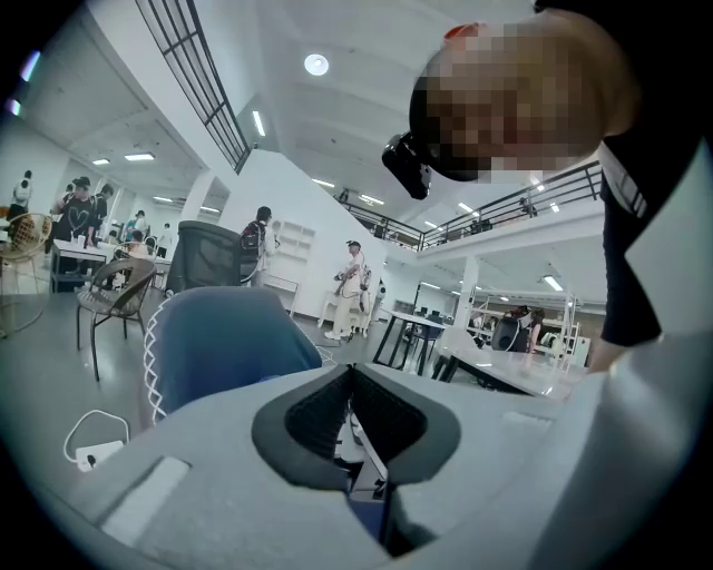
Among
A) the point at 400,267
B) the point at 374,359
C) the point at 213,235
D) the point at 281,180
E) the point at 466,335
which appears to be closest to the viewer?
the point at 213,235

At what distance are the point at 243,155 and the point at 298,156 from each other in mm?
3817

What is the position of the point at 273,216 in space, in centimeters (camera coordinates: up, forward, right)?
(148.8, 336.3, -184.6)

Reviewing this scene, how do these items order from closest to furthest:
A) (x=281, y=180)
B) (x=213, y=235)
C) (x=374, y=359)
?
1. (x=213, y=235)
2. (x=374, y=359)
3. (x=281, y=180)

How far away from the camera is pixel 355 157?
578.8 cm

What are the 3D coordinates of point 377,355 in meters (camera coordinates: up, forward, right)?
(-1.005, 2.206, 0.282)

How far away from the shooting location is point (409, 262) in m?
5.78

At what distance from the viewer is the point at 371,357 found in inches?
94.04

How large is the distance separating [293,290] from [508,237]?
165.59 inches

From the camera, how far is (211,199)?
416.1 centimetres

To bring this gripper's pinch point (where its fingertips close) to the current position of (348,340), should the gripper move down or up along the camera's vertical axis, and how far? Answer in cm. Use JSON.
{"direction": "down", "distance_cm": 98.8}

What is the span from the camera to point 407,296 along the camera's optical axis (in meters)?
6.94

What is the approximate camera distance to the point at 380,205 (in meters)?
8.43

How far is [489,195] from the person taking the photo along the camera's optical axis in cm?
499.5

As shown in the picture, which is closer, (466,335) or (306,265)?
(466,335)

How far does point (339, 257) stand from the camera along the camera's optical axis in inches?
145.68

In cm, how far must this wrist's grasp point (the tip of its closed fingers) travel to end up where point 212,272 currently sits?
96.1

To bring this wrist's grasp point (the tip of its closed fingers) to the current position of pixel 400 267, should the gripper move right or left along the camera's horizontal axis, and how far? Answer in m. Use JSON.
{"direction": "right", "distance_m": 1.825}

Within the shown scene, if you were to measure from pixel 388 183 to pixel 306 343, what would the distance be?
26.350ft

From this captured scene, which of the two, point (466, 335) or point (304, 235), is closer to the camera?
point (466, 335)

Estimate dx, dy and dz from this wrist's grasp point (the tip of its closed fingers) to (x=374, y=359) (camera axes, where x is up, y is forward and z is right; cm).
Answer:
(-100.0, 209.3, 24.4)

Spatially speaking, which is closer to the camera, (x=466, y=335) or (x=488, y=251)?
(x=466, y=335)

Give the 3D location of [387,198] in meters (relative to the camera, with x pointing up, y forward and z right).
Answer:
(4.255, 7.823, 1.525)

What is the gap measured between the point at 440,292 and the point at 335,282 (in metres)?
5.91

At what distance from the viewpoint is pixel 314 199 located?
3.59 meters

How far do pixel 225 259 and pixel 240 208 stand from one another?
11.785 feet

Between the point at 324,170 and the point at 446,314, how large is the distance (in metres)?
8.98
